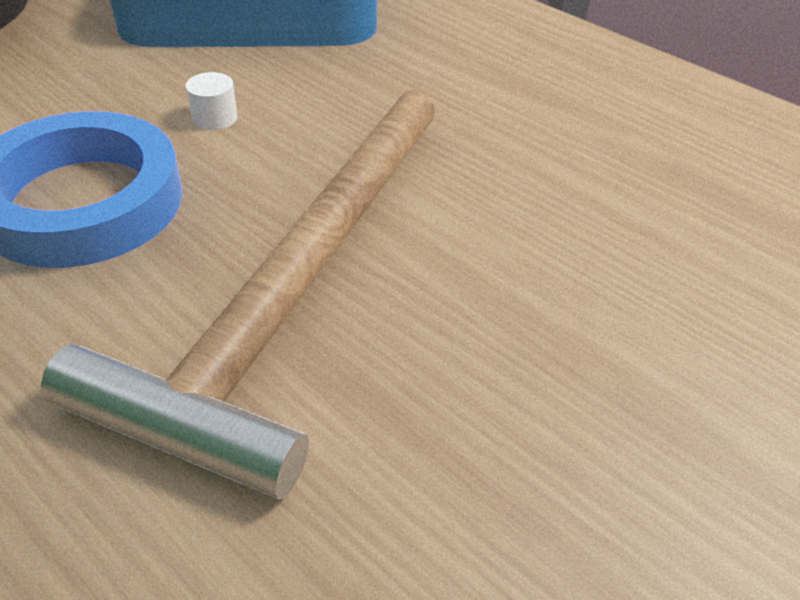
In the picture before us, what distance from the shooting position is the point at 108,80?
1.695 ft

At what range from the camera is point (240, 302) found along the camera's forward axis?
339 millimetres

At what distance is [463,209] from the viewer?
432 millimetres

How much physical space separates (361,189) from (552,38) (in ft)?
0.87

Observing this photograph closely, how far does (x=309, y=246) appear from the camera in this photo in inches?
14.57

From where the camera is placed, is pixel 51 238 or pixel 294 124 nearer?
pixel 51 238

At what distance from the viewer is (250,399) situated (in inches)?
13.13

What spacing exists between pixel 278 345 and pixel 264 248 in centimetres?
6.9

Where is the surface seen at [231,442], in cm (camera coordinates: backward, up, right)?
(-28.9, -5.4, -6.4)

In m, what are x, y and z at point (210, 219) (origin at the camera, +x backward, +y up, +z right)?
(-0.418, 0.044, -0.104)

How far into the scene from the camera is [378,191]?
42.5 cm

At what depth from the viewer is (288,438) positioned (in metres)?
0.29

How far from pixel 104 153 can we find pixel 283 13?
6.94 inches

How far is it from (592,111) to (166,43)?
0.31 meters

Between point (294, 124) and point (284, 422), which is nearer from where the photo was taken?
point (284, 422)

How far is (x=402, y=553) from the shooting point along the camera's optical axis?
28.6 centimetres

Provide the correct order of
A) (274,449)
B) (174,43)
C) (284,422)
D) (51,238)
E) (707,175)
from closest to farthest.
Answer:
(274,449)
(284,422)
(51,238)
(707,175)
(174,43)

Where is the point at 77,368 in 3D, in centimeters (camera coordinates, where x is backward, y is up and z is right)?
(-30.9, -2.8, -13.1)

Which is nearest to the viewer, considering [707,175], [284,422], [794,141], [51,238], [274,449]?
[274,449]

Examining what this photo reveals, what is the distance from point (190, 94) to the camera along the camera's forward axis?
1.529ft

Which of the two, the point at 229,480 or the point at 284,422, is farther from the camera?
the point at 284,422

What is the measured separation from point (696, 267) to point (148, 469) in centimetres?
29.1

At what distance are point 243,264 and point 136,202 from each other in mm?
62
